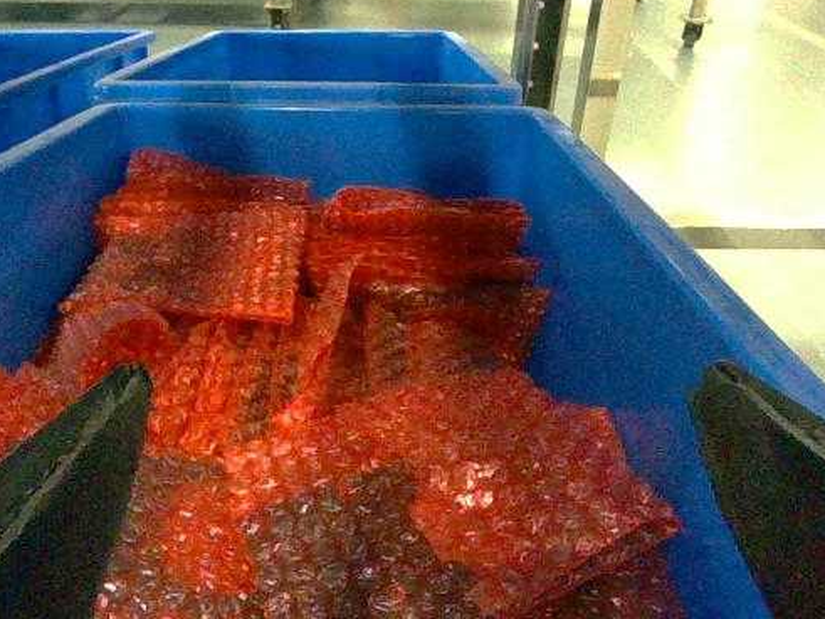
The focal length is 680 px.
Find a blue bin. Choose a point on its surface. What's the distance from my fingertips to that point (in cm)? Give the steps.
Where the fingertips would meet: at (415, 382), depth ≈ 10.1 cm
Blue bin: at (237, 64), depth ≈ 96.7 cm
Ahead = object depth − fingertip depth = 96.7 − 10.1 = 86.6 cm
Right of the fingertips ≈ -17.7 cm
Down from the fingertips ≈ -25.9 cm
Distance = √(ahead² + right² + down²) = √(86.6² + (-17.7)² + (-25.9)²) = 92.1 cm
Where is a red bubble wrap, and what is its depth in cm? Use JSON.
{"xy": [219, 264], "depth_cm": 41.1}
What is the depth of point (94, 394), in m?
0.088
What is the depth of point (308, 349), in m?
0.342
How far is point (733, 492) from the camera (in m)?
0.092
